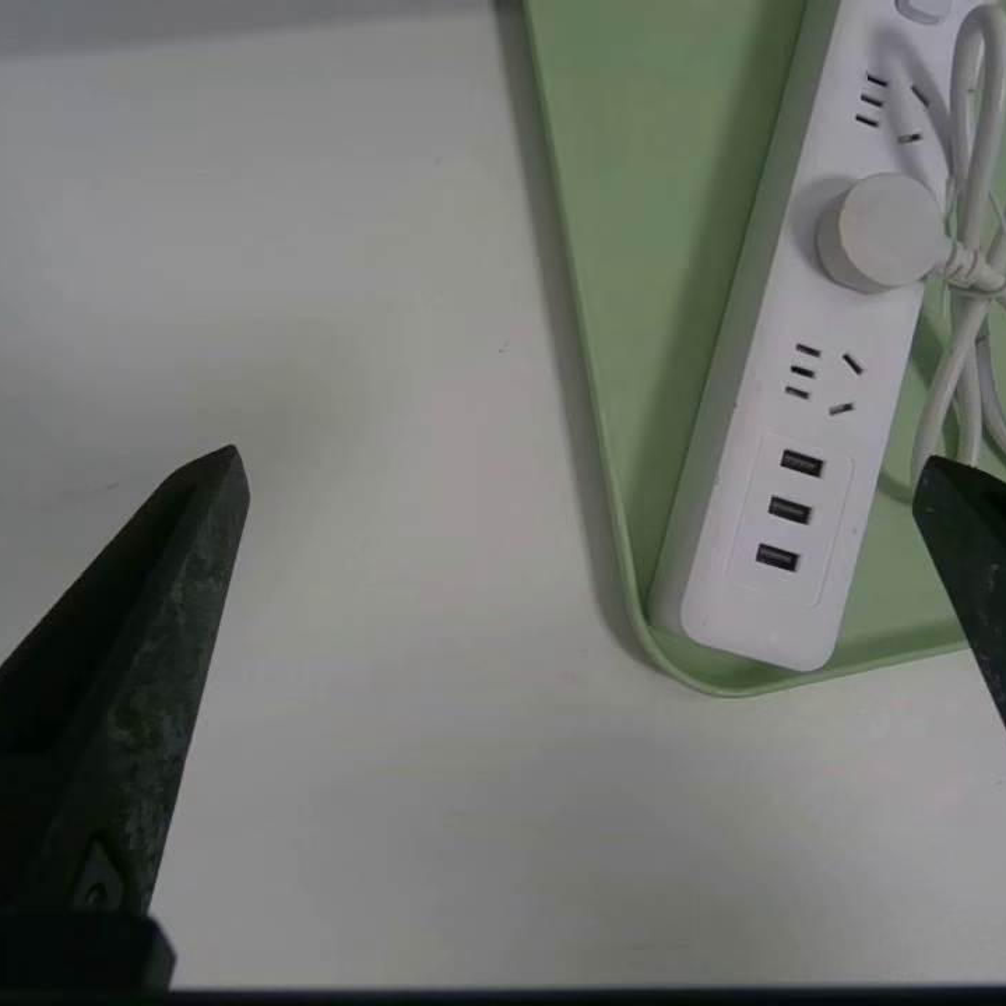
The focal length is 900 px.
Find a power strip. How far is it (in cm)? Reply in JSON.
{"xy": [818, 337], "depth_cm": 26.0}
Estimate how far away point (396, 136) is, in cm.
27.8
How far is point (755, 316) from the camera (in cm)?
26.0
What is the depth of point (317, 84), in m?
0.275
